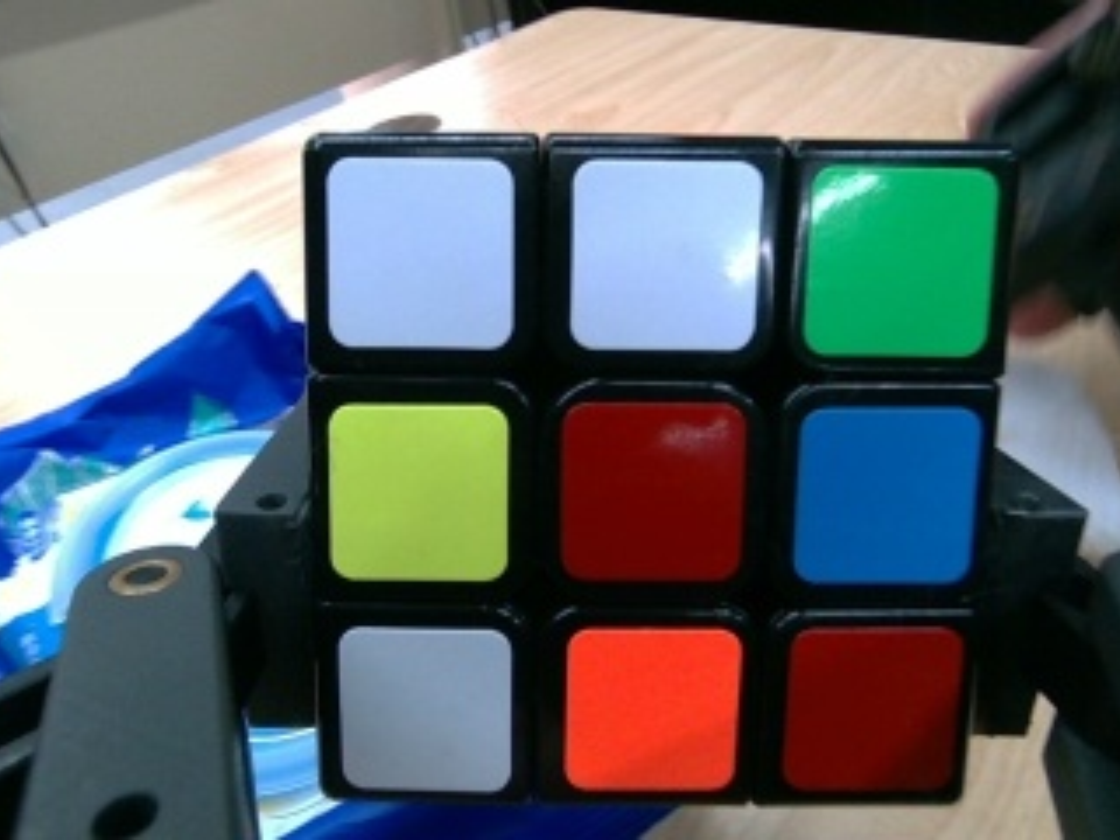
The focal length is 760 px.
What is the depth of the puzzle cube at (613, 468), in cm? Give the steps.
True size ≈ 6.1 cm
Edge pixels: (314, 466), (986, 472)
Size in the image = √((986 - 314)² + (472 - 466)²) = 672 px
Depth = focal length · true size / size in the image = 760 · 6.1 / 672 = 6.9 cm
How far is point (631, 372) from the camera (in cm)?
6.8
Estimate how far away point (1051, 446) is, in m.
0.204
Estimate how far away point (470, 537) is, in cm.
7.1
